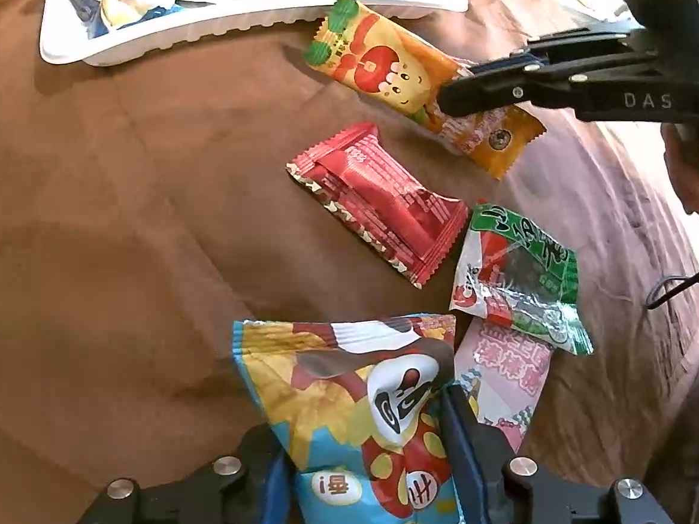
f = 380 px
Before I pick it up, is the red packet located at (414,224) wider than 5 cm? No
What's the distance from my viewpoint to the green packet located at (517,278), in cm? 16.1
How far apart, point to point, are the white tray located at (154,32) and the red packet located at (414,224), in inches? 6.0
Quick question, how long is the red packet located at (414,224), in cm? 7.3
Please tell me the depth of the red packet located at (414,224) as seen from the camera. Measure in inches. 6.0
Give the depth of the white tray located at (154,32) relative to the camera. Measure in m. 0.113
